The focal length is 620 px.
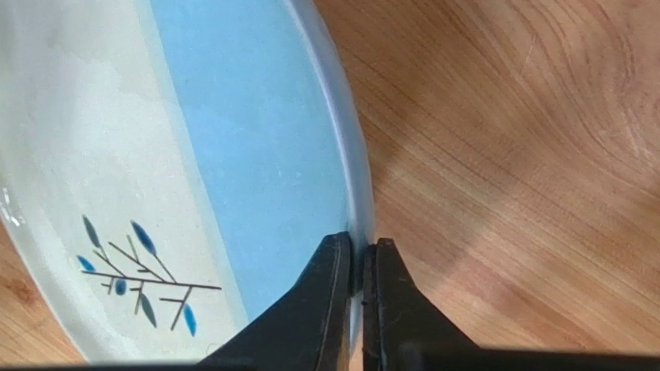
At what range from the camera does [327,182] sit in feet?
0.511

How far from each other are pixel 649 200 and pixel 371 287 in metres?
0.137

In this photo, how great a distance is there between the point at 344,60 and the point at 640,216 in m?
0.114

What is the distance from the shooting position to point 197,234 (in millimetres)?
197

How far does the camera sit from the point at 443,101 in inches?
8.38

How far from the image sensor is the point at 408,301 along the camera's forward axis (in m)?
0.100

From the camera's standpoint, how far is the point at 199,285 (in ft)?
0.674

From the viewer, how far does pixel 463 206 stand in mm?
224

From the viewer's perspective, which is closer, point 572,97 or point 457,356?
point 457,356

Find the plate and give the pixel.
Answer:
[136,121]

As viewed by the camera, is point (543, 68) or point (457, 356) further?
point (543, 68)

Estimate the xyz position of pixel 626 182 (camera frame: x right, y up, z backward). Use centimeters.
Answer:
(9.9, 0.1, -20.3)

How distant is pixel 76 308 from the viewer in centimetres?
24.0

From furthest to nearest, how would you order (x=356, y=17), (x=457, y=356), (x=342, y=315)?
(x=356, y=17), (x=342, y=315), (x=457, y=356)

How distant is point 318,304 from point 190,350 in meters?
0.137

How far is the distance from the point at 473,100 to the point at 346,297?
0.123m

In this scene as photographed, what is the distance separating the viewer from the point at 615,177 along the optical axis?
0.668ft

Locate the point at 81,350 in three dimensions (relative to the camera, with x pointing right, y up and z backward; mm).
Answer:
(-97, -65, -248)
